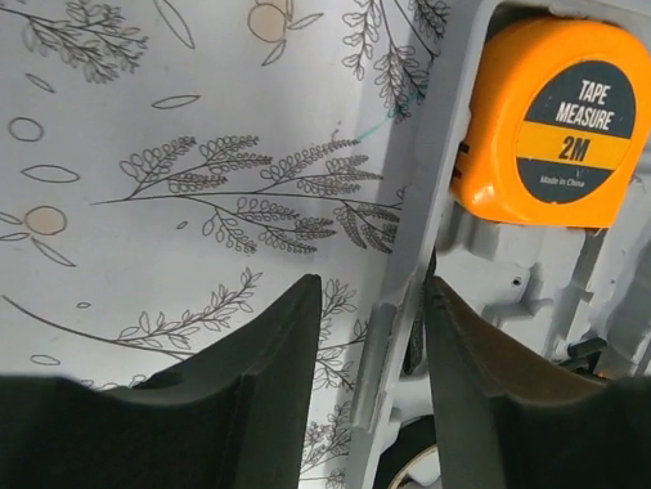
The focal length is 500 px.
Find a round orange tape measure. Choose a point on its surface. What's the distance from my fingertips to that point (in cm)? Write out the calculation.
Where the fingertips would meet: at (369, 284), depth ≈ 14.9 cm
Round orange tape measure: at (564, 99), depth ≈ 12.6 cm
Ahead = object depth - fingertip depth = 12.6 - 14.9 = -2.3 cm
Right of the fingertips ≈ 5.0 cm
Down from the fingertips ≈ -4.9 cm
Straight-line distance = √(ahead² + right² + down²) = √((-2.3)² + 5.0² + (-4.9)²) = 7.4 cm
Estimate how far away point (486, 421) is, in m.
0.06
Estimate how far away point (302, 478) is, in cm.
18.9
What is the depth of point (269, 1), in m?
0.12
